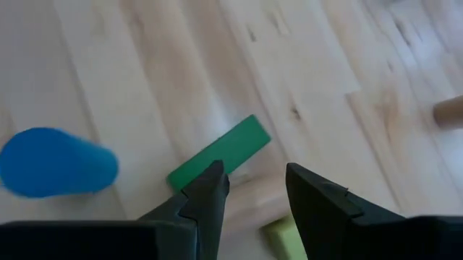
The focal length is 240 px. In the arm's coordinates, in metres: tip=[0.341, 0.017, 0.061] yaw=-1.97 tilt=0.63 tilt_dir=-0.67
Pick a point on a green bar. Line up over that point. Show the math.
Green bar: pixel (220, 152)
Going straight down, the gripper lands at: (233, 178)
Error right in the image ~ -0.012 m
Error up in the image ~ 0.016 m
Image right, in the arm's axes = (cos(yaw), sin(yaw)) = (cos(-1.97), sin(-1.97)) = (-0.389, -0.921)
Image up, in the arm's axes = (-sin(yaw), cos(yaw)) = (0.921, -0.389)
Move = error right * image right + error up * image up = -0.012 * (-0.389, -0.921) + 0.016 * (0.921, -0.389) = (0.019, 0.005) m
New position = tip + move = (0.341, 0.017) + (0.019, 0.005) = (0.360, 0.022) m
Distance to move = sqrt(0.019**2 + 0.005**2) = 0.01965 m
Lined up before the move (within 0.02 m)? 0.01965 < 0.02, so yes
